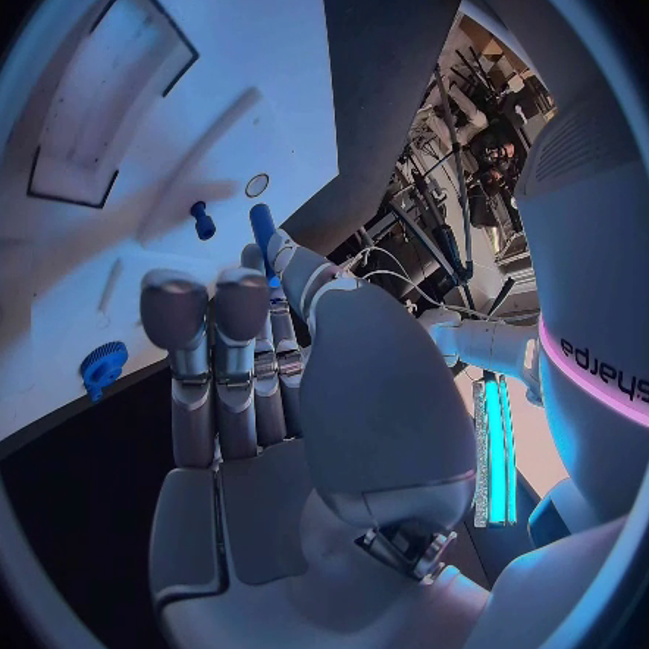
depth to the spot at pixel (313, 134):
0.141 m
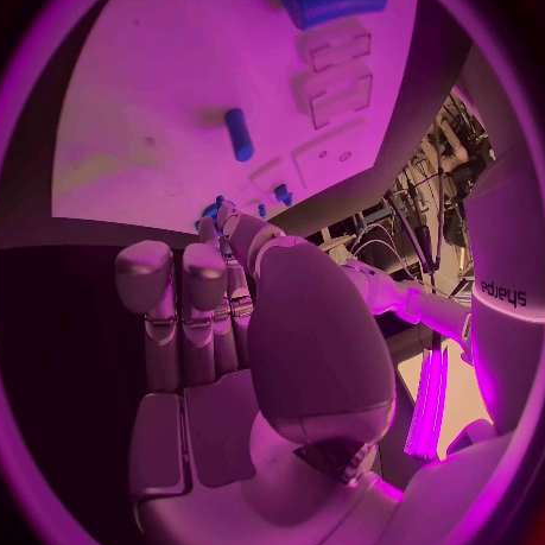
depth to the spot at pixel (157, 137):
0.098 m
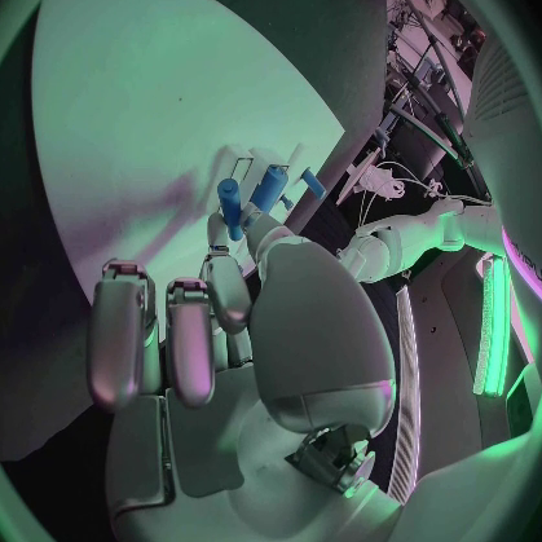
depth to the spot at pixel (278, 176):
0.145 m
